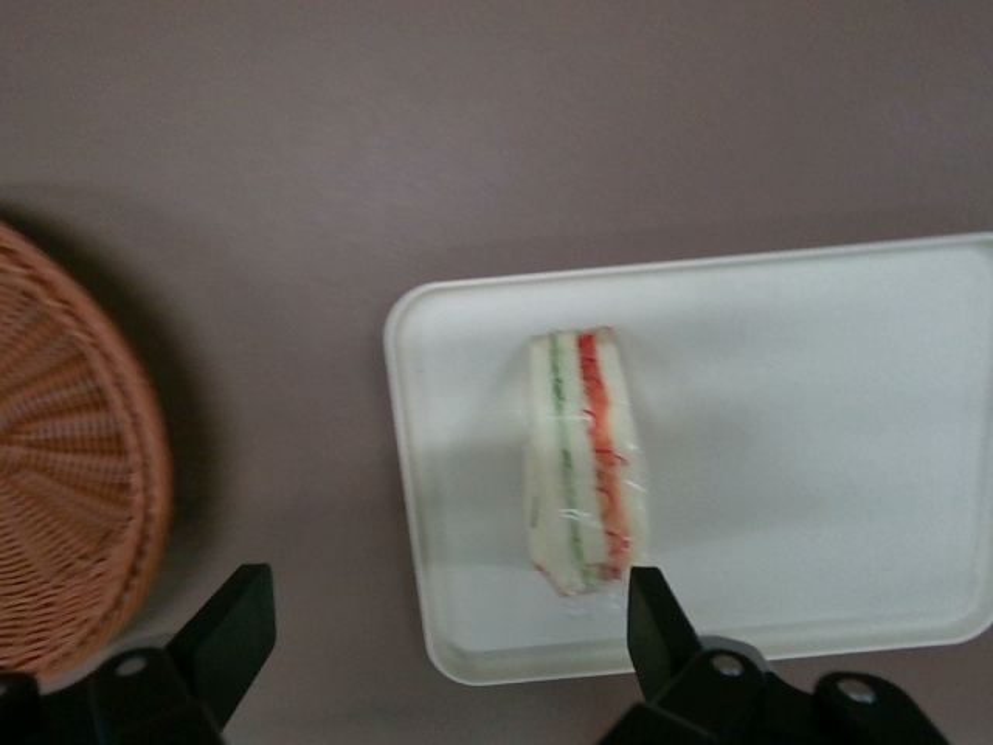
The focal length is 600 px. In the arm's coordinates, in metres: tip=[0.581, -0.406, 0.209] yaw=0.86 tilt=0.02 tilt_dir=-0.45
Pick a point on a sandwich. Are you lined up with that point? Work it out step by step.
Sandwich: at (582, 461)
Where the gripper would land: (476, 403)
Gap right in the image ~ 0.055 m
Gap up in the image ~ -0.016 m
Image right, in the arm's axes = (cos(yaw), sin(yaw)) = (cos(0.86), sin(0.86)) = (0.652, 0.758)
Image up, in the arm's axes = (-sin(yaw), cos(yaw)) = (-0.758, 0.652)
Move = gap right * image right + gap up * image up = 0.055 * (0.652, 0.758) + (-0.016) * (-0.758, 0.652) = (0.048, 0.031) m
Target = tip + move = (0.581, -0.406) + (0.048, 0.031) = (0.629, -0.375) m
Distance to move = sqrt(0.048**2 + 0.031**2) = 0.057 m
Lined up (within 0.02 m)? 0.057 >= 0.02, so no
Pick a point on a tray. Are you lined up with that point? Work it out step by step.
Tray: at (807, 467)
Where the gripper would land: (476, 403)
Gap right in the image ~ 0.207 m
Gap up in the image ~ -0.044 m
Image right, in the arm's axes = (cos(yaw), sin(yaw)) = (cos(0.86), sin(0.86)) = (0.652, 0.758)
Image up, in the arm's axes = (-sin(yaw), cos(yaw)) = (-0.758, 0.652)
Move = gap right * image right + gap up * image up = 0.207 * (0.652, 0.758) + (-0.044) * (-0.758, 0.652) = (0.168, 0.128) m
Target = tip + move = (0.581, -0.406) + (0.168, 0.128) = (0.749, -0.278) m
Distance to move = sqrt(0.168**2 + 0.128**2) = 0.211 m
Lined up (within 0.02 m)? 0.211 >= 0.02, so no
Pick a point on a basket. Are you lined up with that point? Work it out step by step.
Basket: at (78, 467)
Where the gripper would land: (476, 403)
Gap right in the image ~ -0.240 m
Gap up in the image ~ -0.034 m
Image right, in the arm's axes = (cos(yaw), sin(yaw)) = (cos(0.86), sin(0.86)) = (0.652, 0.758)
Image up, in the arm's axes = (-sin(yaw), cos(yaw)) = (-0.758, 0.652)
Move = gap right * image right + gap up * image up = -0.240 * (0.652, 0.758) + (-0.034) * (-0.758, 0.652) = (-0.131, -0.204) m
Target = tip + move = (0.581, -0.406) + (-0.131, -0.204) = (0.450, -0.610) m
Distance to move = sqrt((-0.131)**2 + (-0.204)**2) = 0.242 m
Lined up (within 0.02 m)? 0.242 >= 0.02, so no
